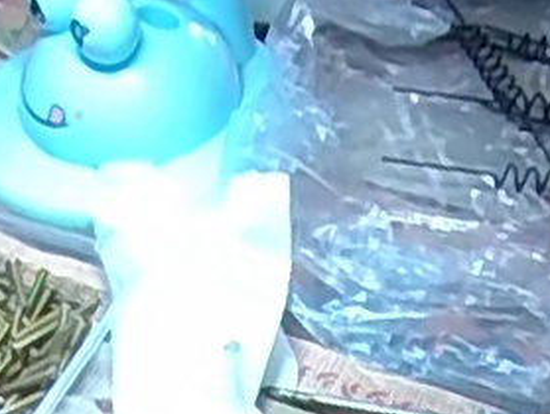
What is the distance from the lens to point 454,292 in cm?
41.7

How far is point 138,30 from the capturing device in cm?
46.0

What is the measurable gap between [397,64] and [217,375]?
21.7 cm

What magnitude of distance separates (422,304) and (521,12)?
20.8 centimetres

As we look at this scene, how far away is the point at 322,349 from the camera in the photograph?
0.423 m

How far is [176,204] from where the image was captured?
424mm

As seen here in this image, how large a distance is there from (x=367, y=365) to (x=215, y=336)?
0.188ft

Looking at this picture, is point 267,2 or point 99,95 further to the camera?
point 267,2

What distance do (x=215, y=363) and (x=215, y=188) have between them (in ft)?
0.213

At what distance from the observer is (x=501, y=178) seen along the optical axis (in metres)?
0.488

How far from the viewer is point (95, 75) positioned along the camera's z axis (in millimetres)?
456

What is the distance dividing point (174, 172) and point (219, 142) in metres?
0.021

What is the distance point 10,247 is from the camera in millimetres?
469

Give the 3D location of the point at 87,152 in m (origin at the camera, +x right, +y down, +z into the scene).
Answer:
(-0.077, -0.022, 0.466)

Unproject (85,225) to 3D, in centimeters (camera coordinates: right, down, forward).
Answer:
(-7.4, 0.7, 44.0)

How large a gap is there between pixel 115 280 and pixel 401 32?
0.655ft

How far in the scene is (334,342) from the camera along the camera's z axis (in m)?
0.424

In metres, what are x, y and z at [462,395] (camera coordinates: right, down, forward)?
(0.066, 0.067, 0.406)

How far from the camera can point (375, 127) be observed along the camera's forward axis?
1.712 ft
